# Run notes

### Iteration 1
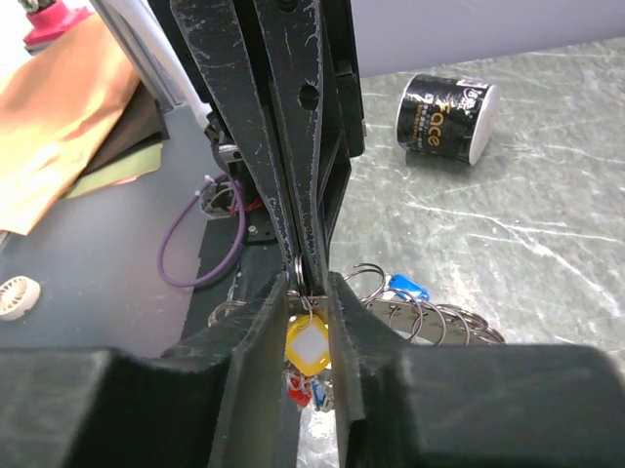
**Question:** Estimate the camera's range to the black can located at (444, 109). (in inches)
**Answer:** 18.2

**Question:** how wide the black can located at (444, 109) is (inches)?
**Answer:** 4.6


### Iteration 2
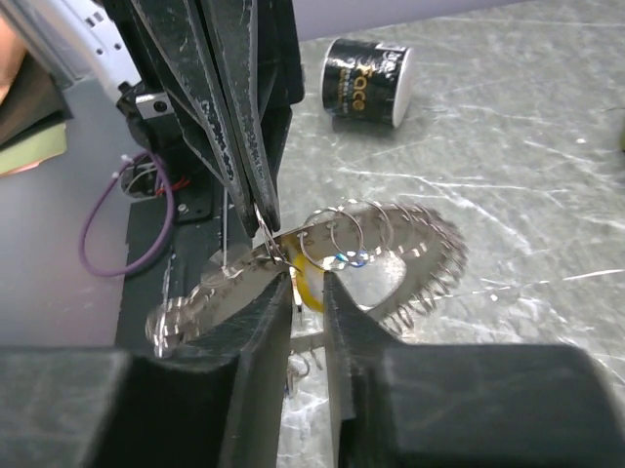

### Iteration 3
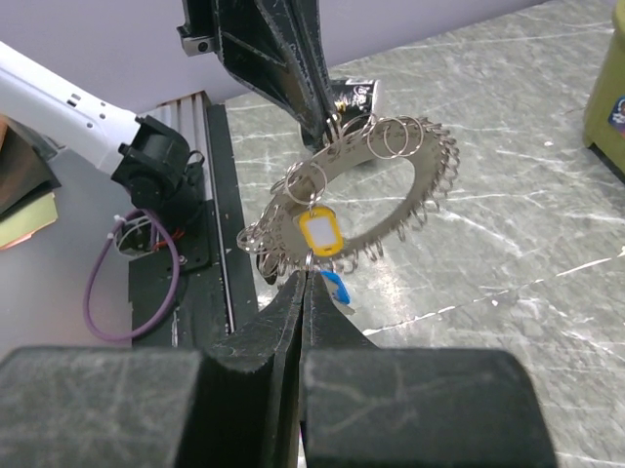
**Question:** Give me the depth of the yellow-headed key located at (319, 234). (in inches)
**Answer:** 8.9

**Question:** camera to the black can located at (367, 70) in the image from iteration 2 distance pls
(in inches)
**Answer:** 18.5

